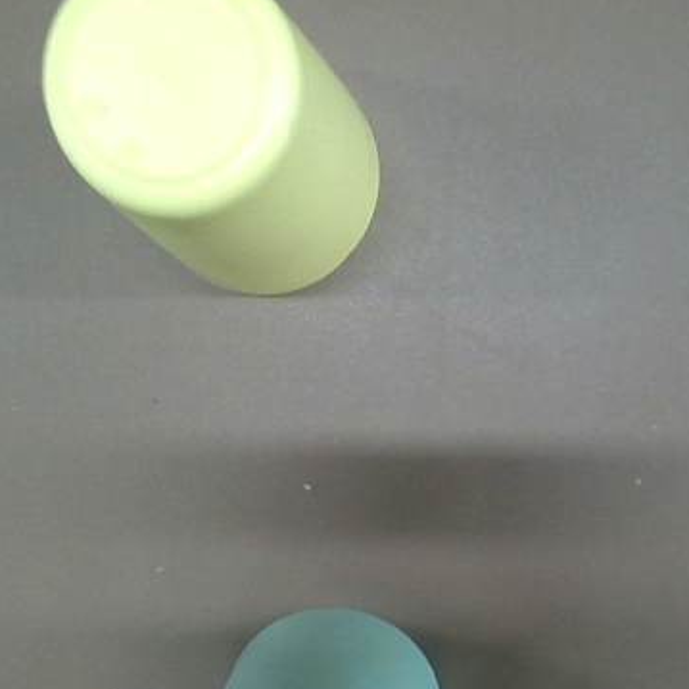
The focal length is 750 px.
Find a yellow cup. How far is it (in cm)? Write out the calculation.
Position in the image: (202, 116)
Endpoints: (124, 209), (300, 33)
Apparent size = √((300 - 124)² + (209 - 33)²) = 249 px
True size ≈ 5.4 cm
Depth = focal length · true size / apparent size = 750 · 5.4 / 249 = 16.3 cm
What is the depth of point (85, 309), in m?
0.244
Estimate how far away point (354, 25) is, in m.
0.233
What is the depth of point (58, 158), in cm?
23.9
